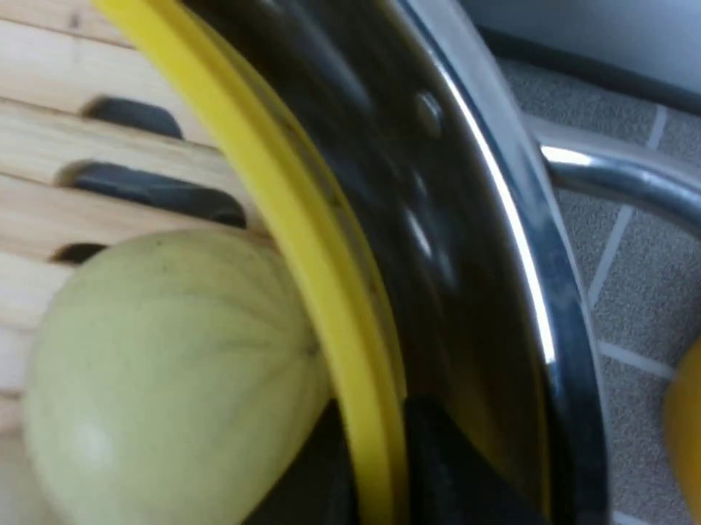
For this image, determine the depth of pixel (548, 111). Use a full sentence. -> The camera is separated from pixel (548, 111) by 16.5 cm.
Report the depth value at pixel (95, 53). Use a full sentence. -> The camera sees pixel (95, 53) at a depth of 12.1 cm.
the depth at pixel (94, 183)? Use a full sentence. -> From the lens, pixel (94, 183) is about 13.0 cm away.
Could you estimate how far pixel (1, 152) is from the camera? Use a full sentence. -> Pixel (1, 152) is at a depth of 12.7 cm.
Checking: how far is pixel (639, 291) from pixel (548, 111)? Use a full sentence. -> The Euclidean distance from pixel (639, 291) to pixel (548, 111) measures 5.0 cm.
How much further from the lens than pixel (132, 431) is pixel (639, 291)? Use a full sentence. -> Relative to the camera, pixel (639, 291) is deeper than pixel (132, 431) by 6.5 cm.
Based on this photo, what's the distance between pixel (1, 152) and pixel (95, 53)? Use a full sentence. -> From pixel (1, 152) to pixel (95, 53) it is 2.7 cm.
